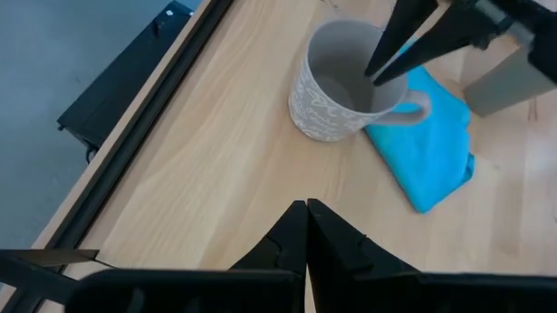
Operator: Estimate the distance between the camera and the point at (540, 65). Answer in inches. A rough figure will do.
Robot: 7 inches
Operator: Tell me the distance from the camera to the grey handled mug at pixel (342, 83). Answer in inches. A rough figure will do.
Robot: 13 inches
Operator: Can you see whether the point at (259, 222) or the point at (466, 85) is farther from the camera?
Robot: the point at (466, 85)
